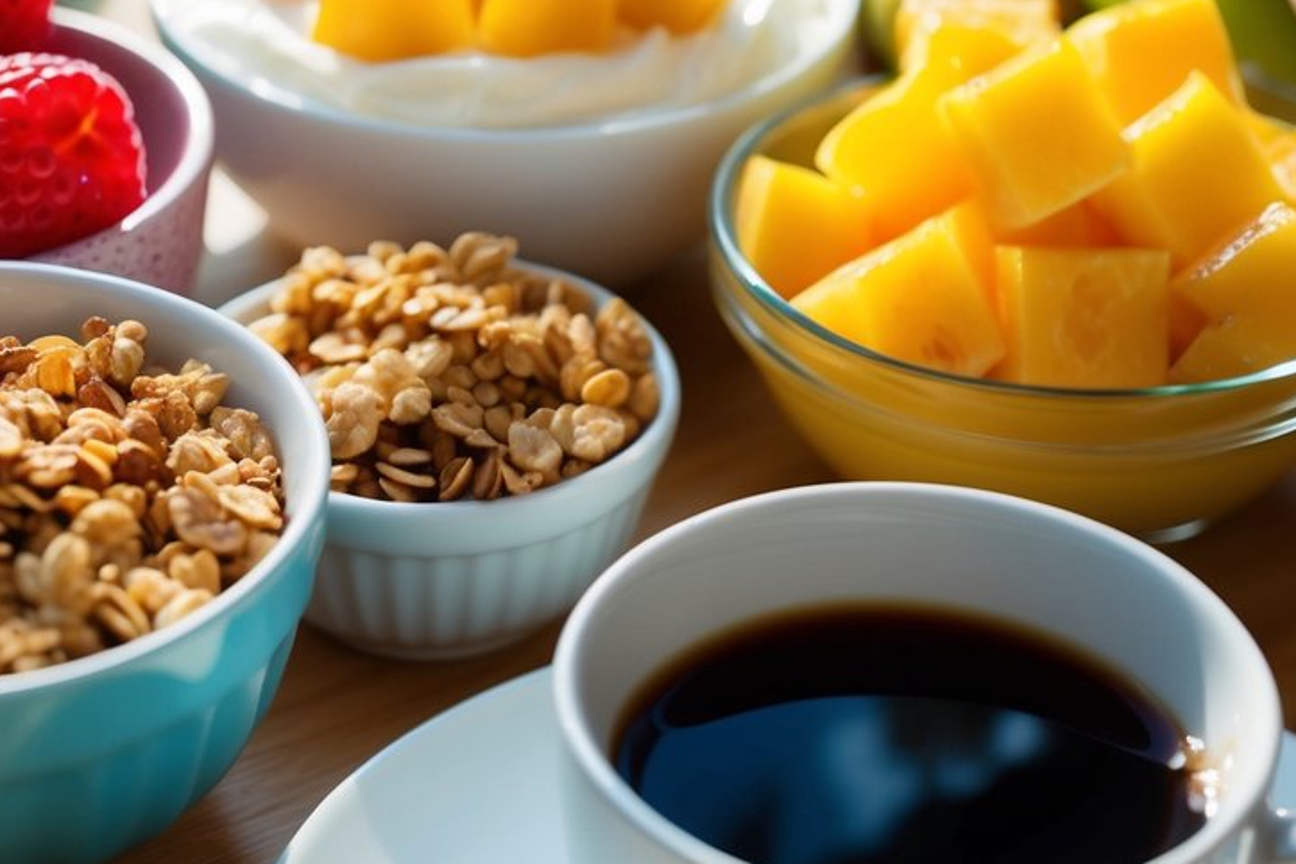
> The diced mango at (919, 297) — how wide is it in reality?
3.1 centimeters
